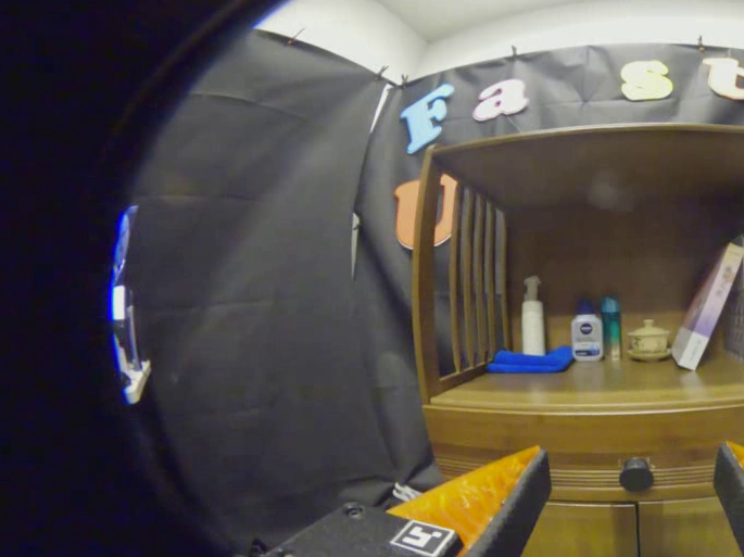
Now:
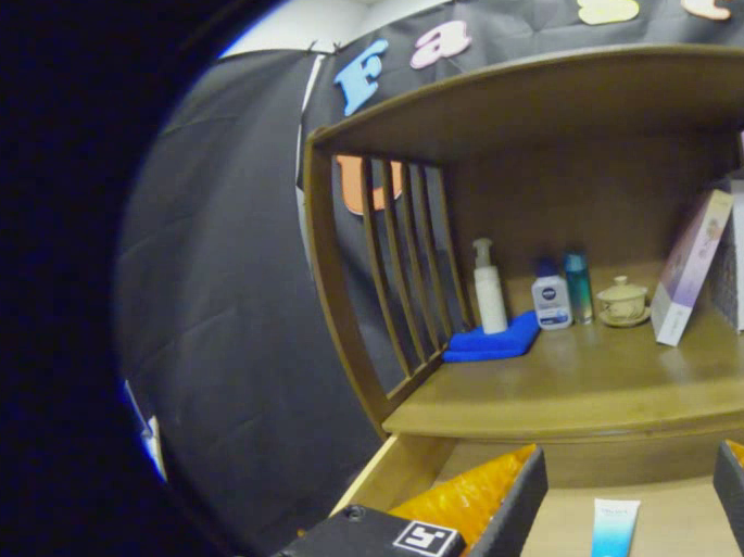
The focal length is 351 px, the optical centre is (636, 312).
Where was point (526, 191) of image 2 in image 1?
[574, 242]
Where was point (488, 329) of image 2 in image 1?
[529, 352]
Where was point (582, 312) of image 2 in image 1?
[612, 350]
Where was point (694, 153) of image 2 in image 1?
[715, 219]
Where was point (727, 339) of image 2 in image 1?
[737, 369]
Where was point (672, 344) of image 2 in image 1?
[691, 368]
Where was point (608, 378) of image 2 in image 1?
[637, 386]
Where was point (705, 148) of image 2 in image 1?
[723, 215]
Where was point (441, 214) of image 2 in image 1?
[499, 252]
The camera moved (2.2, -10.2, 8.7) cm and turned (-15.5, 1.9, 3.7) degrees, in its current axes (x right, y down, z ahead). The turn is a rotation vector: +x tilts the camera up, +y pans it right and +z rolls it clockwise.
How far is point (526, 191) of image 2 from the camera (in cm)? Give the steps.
In image 1: (574, 242)
Lens distortion: too large to triangulate
Depth by eye ≈ 55.3 cm
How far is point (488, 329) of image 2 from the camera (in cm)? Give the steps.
In image 1: (529, 352)
Lens distortion: too large to triangulate
Depth by eye ≈ 56.2 cm
